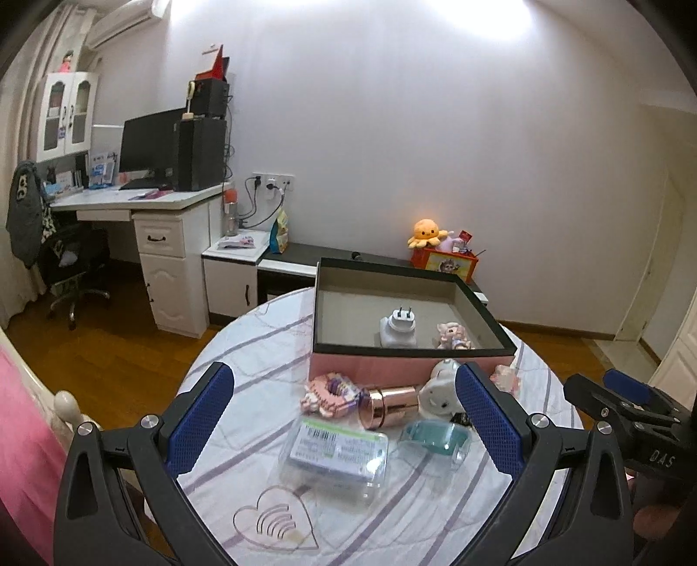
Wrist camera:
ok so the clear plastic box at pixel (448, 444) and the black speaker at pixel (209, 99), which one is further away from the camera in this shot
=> the black speaker
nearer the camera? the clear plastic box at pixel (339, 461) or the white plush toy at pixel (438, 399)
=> the clear plastic box
